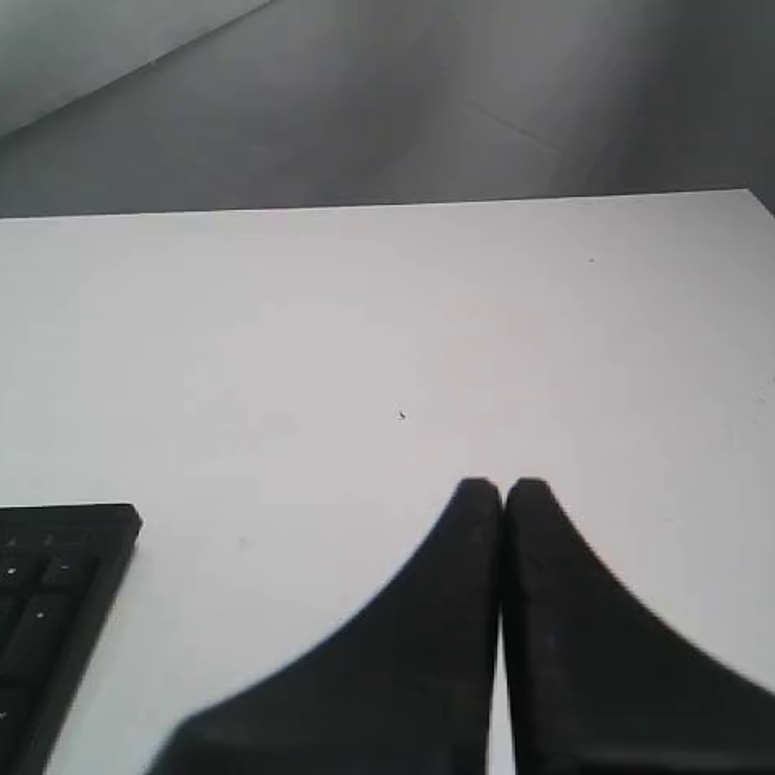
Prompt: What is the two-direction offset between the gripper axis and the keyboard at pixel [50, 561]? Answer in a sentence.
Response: Move the gripper 6.3 inches to the left and 3.8 inches down.

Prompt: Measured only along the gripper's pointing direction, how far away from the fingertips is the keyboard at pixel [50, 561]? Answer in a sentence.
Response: Ignoring sideways offset, the keyboard at pixel [50, 561] is ahead of the fingertips along the gripper's axis by 5.8 inches.

